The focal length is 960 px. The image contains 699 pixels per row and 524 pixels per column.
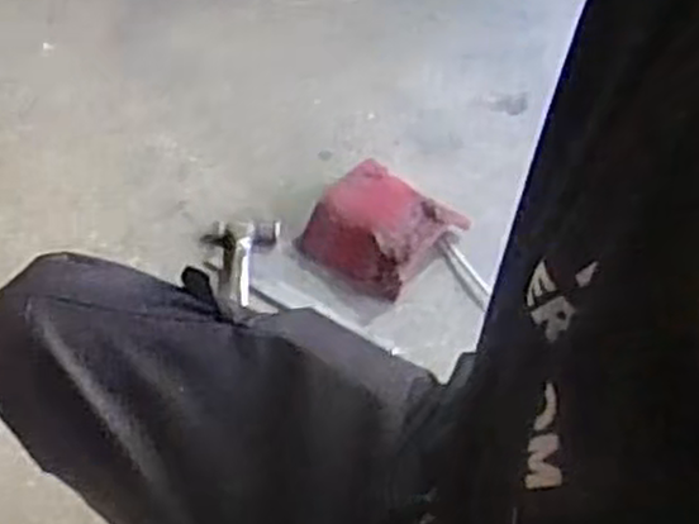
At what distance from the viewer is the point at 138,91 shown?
142.4cm

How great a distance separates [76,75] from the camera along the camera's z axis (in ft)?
4.701

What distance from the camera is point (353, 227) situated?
1186 mm

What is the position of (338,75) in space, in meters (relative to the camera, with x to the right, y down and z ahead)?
(-0.018, -0.285, 1.472)

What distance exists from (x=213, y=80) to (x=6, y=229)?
16.04 inches

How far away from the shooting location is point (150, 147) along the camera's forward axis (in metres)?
1.346

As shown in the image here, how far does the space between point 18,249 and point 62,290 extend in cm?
61.5

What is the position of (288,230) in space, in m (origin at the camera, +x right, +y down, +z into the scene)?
(-0.080, -0.040, 1.234)

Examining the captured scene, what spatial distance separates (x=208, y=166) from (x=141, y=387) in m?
0.766

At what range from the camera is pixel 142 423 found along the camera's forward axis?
1.900ft

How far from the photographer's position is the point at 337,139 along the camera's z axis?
1375mm

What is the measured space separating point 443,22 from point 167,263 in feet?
2.094

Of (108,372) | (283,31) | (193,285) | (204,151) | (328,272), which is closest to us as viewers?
(108,372)

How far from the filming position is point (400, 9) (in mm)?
1569

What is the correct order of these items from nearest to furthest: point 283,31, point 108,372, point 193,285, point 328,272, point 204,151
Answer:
point 108,372, point 193,285, point 328,272, point 204,151, point 283,31

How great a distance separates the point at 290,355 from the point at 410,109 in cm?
88.3

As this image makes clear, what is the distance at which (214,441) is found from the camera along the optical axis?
1.906 ft

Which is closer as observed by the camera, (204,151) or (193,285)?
(193,285)

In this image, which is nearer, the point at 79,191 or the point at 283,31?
the point at 79,191

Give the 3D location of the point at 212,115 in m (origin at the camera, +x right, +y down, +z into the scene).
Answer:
(-0.203, -0.216, 1.404)

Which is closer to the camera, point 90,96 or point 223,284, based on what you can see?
point 223,284

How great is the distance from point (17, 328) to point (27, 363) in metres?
0.026

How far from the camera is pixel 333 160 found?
1340mm
